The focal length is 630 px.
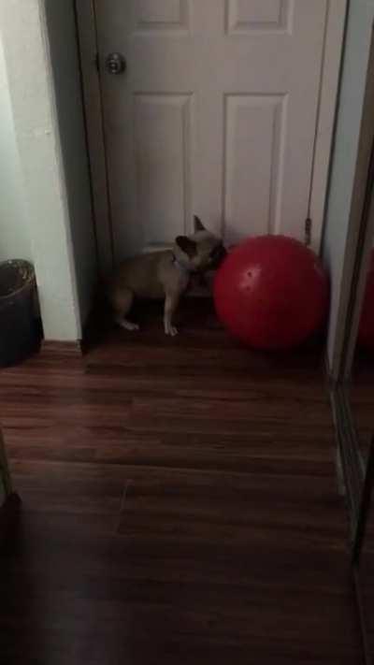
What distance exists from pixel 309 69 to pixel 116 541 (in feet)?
5.55

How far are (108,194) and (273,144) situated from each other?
2.21 ft

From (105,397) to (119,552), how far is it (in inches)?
25.9

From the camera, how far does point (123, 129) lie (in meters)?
2.40

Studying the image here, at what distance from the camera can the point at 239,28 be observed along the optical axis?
218cm

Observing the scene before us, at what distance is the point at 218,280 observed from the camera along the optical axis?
230cm

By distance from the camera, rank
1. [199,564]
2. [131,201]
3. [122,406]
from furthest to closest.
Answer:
[131,201]
[122,406]
[199,564]

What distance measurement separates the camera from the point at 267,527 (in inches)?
66.4

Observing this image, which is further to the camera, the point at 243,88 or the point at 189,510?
the point at 243,88

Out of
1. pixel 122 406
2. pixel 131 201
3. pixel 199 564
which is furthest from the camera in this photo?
pixel 131 201

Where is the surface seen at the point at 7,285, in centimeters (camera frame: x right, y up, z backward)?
(-69, 18, -242)

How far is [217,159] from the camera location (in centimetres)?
241

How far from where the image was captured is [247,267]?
7.16 feet

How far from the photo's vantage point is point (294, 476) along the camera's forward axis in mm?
1844

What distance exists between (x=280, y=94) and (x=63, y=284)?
1.04 meters

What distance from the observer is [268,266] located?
2145 mm

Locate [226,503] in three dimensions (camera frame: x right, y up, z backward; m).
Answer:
(0.11, -0.48, -1.76)

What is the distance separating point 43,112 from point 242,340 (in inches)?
41.5

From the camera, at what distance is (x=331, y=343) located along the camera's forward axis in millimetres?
2162

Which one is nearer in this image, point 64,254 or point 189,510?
point 189,510

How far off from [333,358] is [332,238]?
44cm

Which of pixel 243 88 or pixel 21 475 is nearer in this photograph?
pixel 21 475

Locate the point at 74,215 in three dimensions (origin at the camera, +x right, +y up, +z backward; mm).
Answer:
(-405, 420, -2262)
